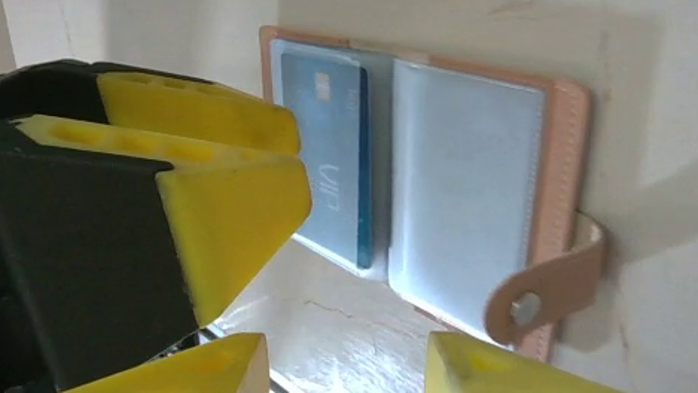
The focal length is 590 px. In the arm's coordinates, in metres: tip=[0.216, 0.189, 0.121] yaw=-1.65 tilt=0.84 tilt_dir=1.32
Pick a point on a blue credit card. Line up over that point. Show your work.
Blue credit card: at (323, 91)
Where the gripper would land: (637, 185)
Offset right in the picture: about -0.119 m
Offset up in the picture: about 0.008 m
Picture right, in the arm's axes = (cos(yaw), sin(yaw)) = (cos(-1.65), sin(-1.65)) = (-0.079, -0.997)
Picture up, in the arm's axes = (-sin(yaw), cos(yaw)) = (0.997, -0.079)
Move = offset right * picture right + offset up * picture up = -0.119 * (-0.079, -0.997) + 0.008 * (0.997, -0.079) = (0.017, 0.118) m
New position = tip + move = (0.216, 0.189) + (0.017, 0.118) = (0.233, 0.307) m
Distance to move = sqrt(0.017^2 + 0.118^2) = 0.119 m
Lined up before the move (within 0.02 m)? 0.119 >= 0.02, so no
